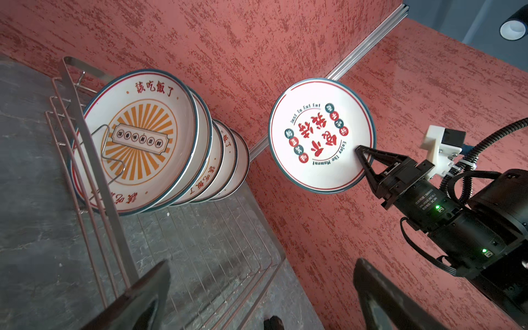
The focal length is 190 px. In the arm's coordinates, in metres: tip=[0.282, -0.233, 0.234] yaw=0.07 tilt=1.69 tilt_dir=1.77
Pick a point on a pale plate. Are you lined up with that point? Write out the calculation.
Pale plate: at (242, 150)
Spot straight below the gripper: below the picture
Gap right in the picture ≈ -0.010 m
Gap up in the picture ≈ 0.367 m
Picture right, in the arm's axes = (cos(yaw), sin(yaw)) = (cos(0.07), sin(0.07)) = (0.998, 0.070)
Picture up, in the arm's axes = (-sin(yaw), cos(yaw)) = (-0.070, 0.998)
Move = gap right * picture right + gap up * picture up = -0.010 * (0.998, 0.070) + 0.367 * (-0.070, 0.998) = (-0.036, 0.366) m
Goal = tip + move = (0.282, -0.233) + (-0.036, 0.366) = (0.246, 0.133) m
Length of the move = sqrt((-0.036)^2 + 0.366^2) = 0.368 m
Lined up (within 0.02 m)? 0.368 >= 0.02, so no
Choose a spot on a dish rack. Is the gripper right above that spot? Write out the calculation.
Dish rack: at (217, 242)
Spot straight below the gripper: below the picture
Gap right in the picture ≈ 0.092 m
Gap up in the picture ≈ 0.293 m
Picture right, in the arm's axes = (cos(yaw), sin(yaw)) = (cos(0.07), sin(0.07)) = (0.998, 0.070)
Picture up, in the arm's axes = (-sin(yaw), cos(yaw)) = (-0.070, 0.998)
Move = gap right * picture right + gap up * picture up = 0.092 * (0.998, 0.070) + 0.293 * (-0.070, 0.998) = (0.071, 0.299) m
Goal = tip + move = (0.282, -0.233) + (0.071, 0.299) = (0.353, 0.066) m
Length of the move = sqrt(0.071^2 + 0.299^2) = 0.307 m
Lined up (within 0.02 m)? 0.307 >= 0.02, so no
